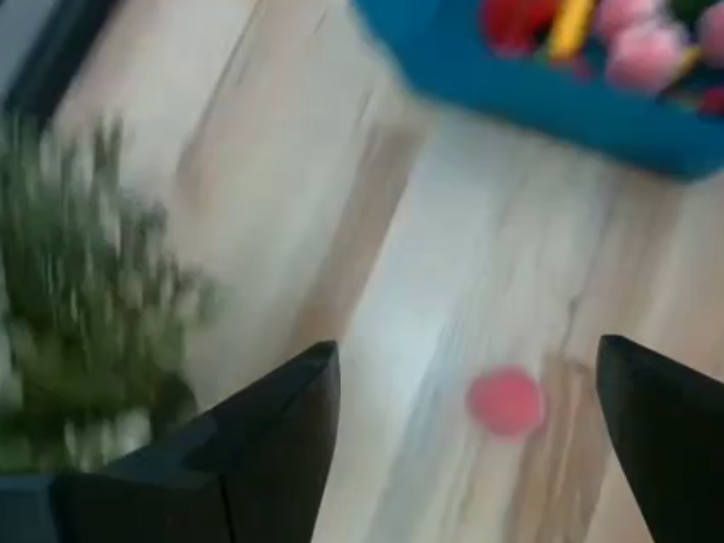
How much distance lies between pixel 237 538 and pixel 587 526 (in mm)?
212

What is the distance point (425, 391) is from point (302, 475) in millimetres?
180

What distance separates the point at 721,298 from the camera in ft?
0.761

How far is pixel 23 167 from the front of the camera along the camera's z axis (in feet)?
0.550

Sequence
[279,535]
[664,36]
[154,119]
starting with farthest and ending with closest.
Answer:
[154,119]
[664,36]
[279,535]

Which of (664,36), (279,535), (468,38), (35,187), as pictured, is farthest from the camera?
(468,38)

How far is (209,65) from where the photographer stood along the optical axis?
336 mm

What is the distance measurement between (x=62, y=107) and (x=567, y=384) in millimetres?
336

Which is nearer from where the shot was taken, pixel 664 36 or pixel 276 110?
pixel 664 36

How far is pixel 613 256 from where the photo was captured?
0.249 m

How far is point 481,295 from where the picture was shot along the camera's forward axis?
0.857 ft

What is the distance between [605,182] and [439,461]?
0.504ft

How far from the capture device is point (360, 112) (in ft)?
0.993

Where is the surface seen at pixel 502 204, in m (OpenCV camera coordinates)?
(0.070, -0.033, 0.269)

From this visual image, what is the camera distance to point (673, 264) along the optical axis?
0.790 ft

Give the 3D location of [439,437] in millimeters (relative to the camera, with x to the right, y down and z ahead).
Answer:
(36, 76, 251)

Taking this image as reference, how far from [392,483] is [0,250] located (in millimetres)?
180

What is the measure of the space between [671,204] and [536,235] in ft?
0.211

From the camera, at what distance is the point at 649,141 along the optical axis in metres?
0.223

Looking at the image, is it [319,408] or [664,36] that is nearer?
[319,408]

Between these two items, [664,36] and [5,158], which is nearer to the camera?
[5,158]

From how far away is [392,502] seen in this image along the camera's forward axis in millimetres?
250

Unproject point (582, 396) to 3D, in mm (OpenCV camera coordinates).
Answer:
(98, 56, 239)
